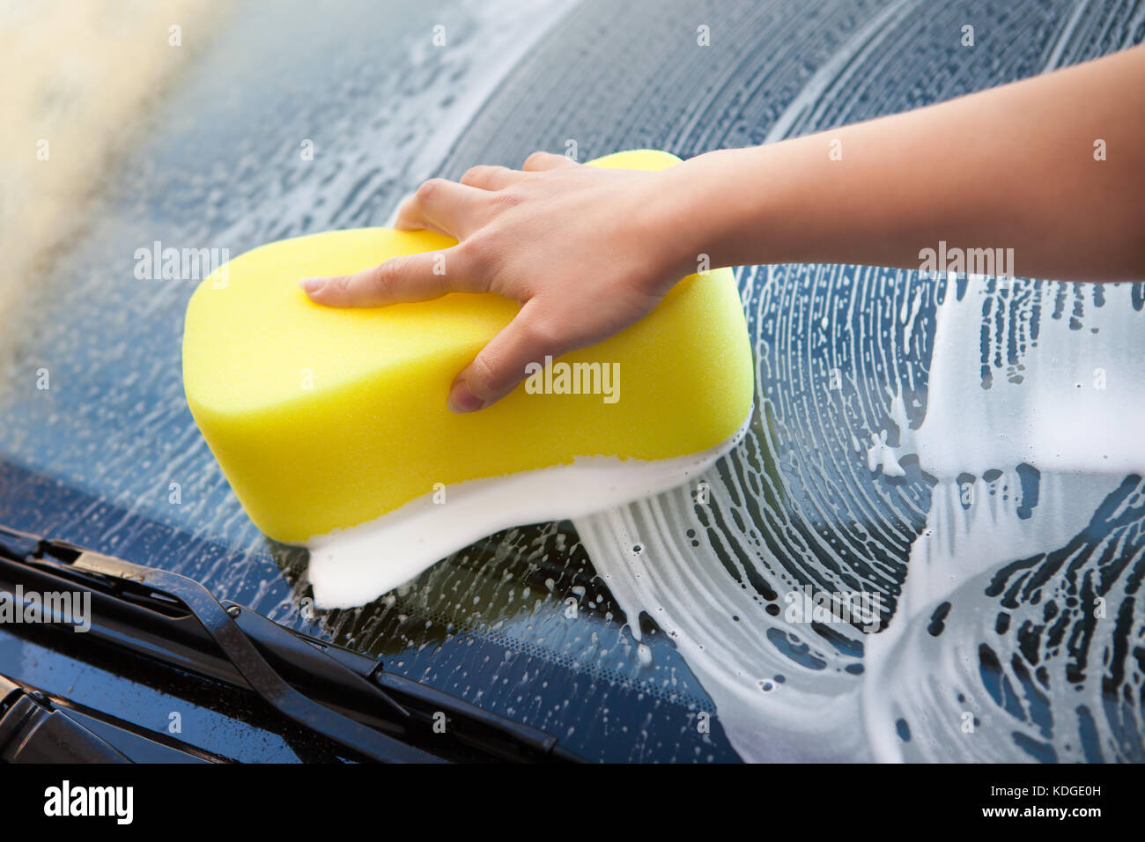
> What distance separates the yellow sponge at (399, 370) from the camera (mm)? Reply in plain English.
The yellow sponge at (399, 370) sits 448 mm from the camera.
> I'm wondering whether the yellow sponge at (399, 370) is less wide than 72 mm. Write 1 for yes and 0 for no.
0
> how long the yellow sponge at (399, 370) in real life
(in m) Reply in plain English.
Judging from the image, the yellow sponge at (399, 370) is about 0.220 m long.
